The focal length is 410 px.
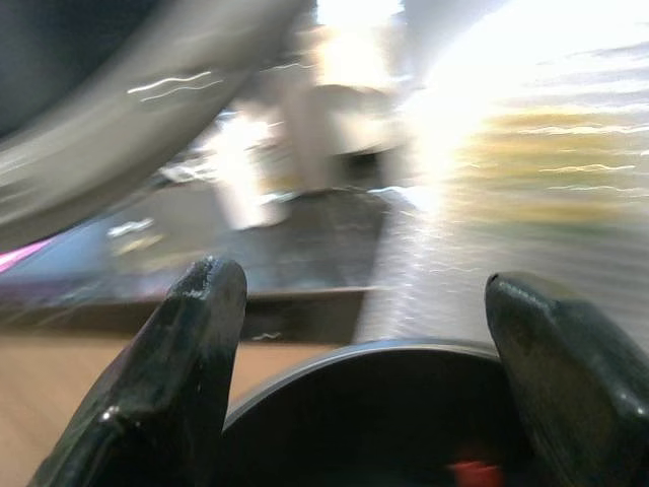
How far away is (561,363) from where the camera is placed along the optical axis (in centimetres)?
6.9

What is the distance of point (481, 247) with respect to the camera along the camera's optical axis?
0.23 m

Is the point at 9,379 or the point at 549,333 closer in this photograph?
the point at 549,333

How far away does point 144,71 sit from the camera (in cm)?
13.1

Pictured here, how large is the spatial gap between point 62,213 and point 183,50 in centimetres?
6.9

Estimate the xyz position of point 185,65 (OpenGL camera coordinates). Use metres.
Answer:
(-0.047, 0.058, -0.132)

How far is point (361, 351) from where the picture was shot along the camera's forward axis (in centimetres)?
24.2

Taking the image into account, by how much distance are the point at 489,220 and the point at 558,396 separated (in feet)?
0.53

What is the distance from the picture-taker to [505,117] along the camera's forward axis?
0.644ft

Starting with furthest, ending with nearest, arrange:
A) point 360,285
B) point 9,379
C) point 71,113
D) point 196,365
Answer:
point 9,379 > point 360,285 > point 71,113 > point 196,365

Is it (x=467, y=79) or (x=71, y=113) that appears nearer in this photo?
(x=71, y=113)

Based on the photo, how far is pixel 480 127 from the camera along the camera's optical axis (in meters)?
0.20

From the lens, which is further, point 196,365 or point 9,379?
point 9,379

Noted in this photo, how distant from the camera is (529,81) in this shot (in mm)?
186

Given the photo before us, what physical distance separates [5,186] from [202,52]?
77 mm

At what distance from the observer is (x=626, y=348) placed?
0.06 metres

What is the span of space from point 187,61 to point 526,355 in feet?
0.42

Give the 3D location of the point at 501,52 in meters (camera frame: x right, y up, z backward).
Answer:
(0.080, 0.089, -0.188)

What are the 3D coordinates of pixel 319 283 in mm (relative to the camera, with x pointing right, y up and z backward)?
(-10, -51, -533)

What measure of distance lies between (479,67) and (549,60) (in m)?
0.03

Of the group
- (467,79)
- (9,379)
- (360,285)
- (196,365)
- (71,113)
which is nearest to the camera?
(196,365)

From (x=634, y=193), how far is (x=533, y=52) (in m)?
0.08

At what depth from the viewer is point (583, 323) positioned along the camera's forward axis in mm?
68
